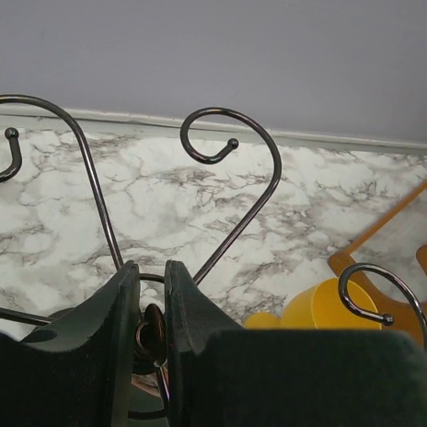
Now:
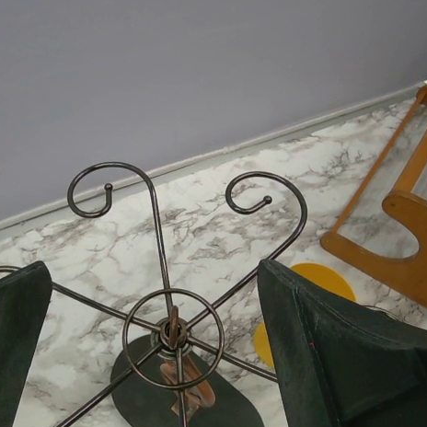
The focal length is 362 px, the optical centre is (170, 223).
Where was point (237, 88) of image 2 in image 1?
[315, 76]
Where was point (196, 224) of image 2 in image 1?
[221, 194]
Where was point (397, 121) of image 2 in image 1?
[425, 172]
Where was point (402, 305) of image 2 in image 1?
hidden
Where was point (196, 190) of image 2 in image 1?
[230, 160]
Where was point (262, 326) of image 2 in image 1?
[255, 317]
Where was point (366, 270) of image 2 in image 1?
hidden
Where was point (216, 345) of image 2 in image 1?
hidden
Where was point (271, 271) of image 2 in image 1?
on the gripper
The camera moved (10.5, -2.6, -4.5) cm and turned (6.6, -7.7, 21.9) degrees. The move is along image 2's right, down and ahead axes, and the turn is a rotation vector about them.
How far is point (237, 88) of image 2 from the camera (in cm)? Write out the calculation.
In image 1: (315, 76)
Lens distortion: small
With the camera's turn undone = (315, 76) rotated by (-6.6, 7.7, -21.9) degrees = (305, 63)
Shift in x = 305 − 237 = 68 px
Pixels from centre = 305 − 170 = 135 px
Depth = (focal length × move right − pixels from centre × move ahead) ÷ shift = (362 × 10.5 − 135 × (-4.5)) ÷ 68 = (3801 − (-607.5)) ÷ 68 = 4408.5 ÷ 68 = 64.8 cm
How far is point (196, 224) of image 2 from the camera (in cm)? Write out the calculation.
In image 1: (221, 194)
Lens distortion: small
With the camera's turn undone = (221, 194) rotated by (-6.6, 7.7, -21.9) degrees = (263, 208)
Shift in x = 263 − 196 = 67 px
Pixels from centre = 263 − 170 = 93 px
Depth = (focal length × move right − pixels from centre × move ahead) ÷ shift = (362 × 10.5 − 93 × (-4.5)) ÷ 67 = (3801 − (-418.5)) ÷ 67 = 4219.5 ÷ 67 = 63.0 cm
